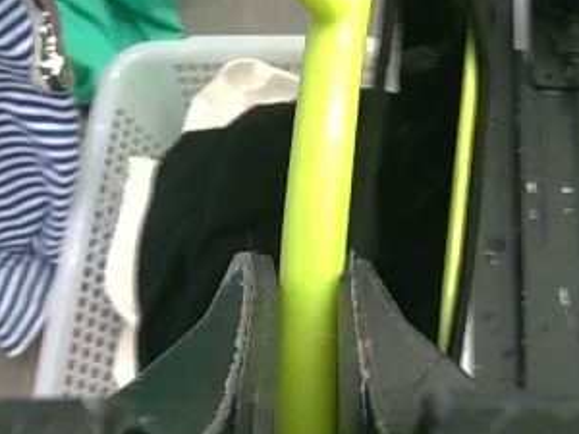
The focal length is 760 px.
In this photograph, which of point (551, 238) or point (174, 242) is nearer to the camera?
point (174, 242)

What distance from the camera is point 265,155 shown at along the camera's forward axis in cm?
47.3

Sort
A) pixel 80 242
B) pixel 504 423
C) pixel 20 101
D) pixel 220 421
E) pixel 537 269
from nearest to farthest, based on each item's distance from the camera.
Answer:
pixel 504 423, pixel 220 421, pixel 20 101, pixel 80 242, pixel 537 269

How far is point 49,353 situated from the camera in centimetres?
48.8

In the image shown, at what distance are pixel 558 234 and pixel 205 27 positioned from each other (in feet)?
1.197

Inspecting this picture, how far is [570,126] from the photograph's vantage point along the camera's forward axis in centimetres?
61.9

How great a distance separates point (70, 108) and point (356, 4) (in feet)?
1.159

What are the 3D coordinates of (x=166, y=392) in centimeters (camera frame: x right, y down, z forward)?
(-1.3, 1.9, 8.3)

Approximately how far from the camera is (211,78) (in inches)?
22.87

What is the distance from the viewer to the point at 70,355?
0.500 m

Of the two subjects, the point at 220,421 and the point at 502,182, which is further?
the point at 502,182

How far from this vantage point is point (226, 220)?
1.501ft

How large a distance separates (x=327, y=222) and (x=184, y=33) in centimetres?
60.6

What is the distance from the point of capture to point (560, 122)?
62.2 centimetres

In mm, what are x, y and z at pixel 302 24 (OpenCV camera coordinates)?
(12, -179, 694)

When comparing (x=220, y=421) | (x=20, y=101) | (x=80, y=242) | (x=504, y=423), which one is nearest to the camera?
(x=504, y=423)

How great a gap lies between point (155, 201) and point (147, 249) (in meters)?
0.033

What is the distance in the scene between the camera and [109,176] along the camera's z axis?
0.548m

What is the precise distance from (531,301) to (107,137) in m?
0.339

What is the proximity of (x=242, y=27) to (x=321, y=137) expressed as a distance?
586mm

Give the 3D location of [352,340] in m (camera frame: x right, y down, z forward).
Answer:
(0.008, 0.016, 0.102)

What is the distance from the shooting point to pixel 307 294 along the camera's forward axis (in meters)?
0.129

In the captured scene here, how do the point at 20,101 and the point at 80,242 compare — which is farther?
the point at 80,242
